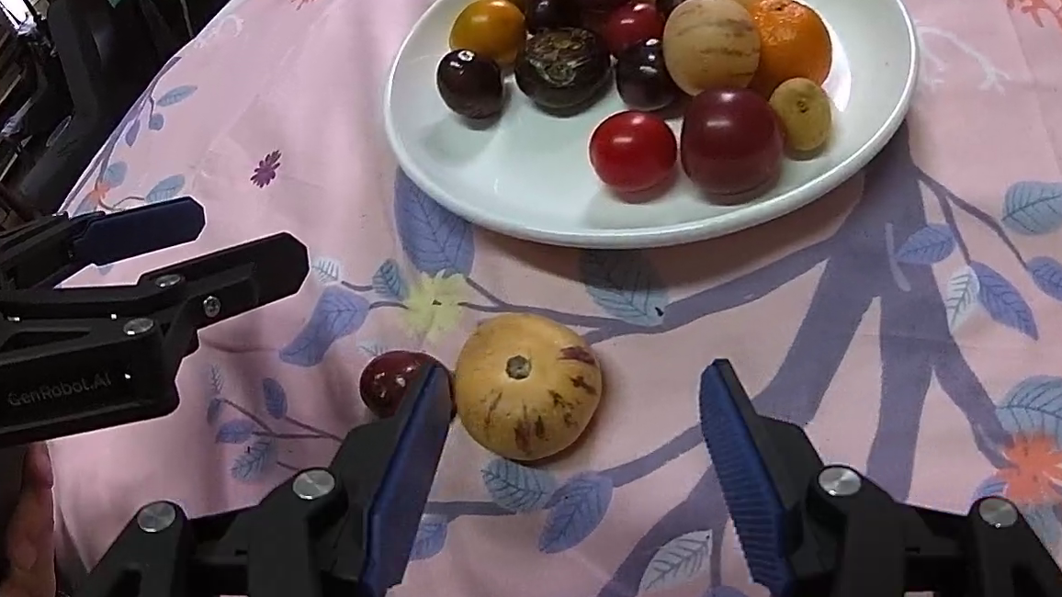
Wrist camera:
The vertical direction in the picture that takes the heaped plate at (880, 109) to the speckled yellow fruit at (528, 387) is down.
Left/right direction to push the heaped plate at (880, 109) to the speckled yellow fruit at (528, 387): left.
